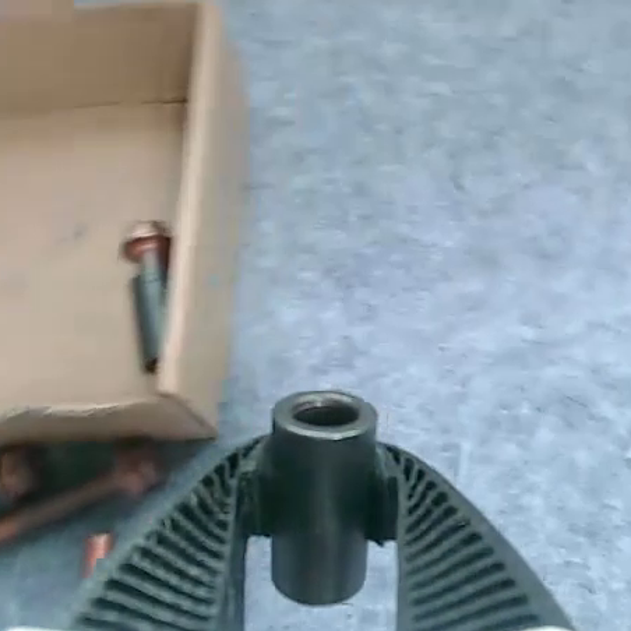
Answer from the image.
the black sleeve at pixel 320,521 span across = 2.4 cm
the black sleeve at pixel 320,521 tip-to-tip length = 3.9 cm
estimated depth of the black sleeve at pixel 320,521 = 11.0 cm
